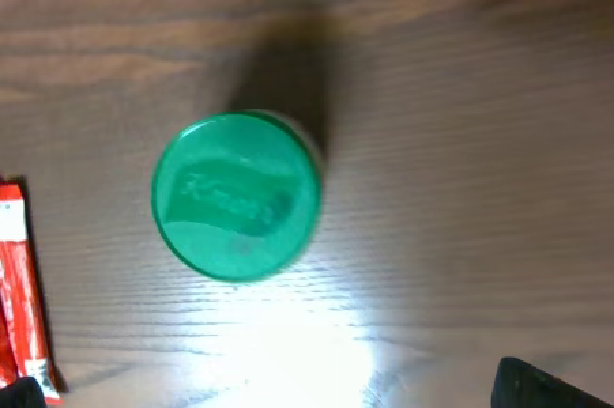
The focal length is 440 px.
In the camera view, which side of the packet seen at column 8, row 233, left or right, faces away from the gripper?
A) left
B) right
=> A) left
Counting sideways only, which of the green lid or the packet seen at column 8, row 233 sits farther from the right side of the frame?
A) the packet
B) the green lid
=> A) the packet
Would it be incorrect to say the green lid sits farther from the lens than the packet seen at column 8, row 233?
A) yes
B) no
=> A) yes
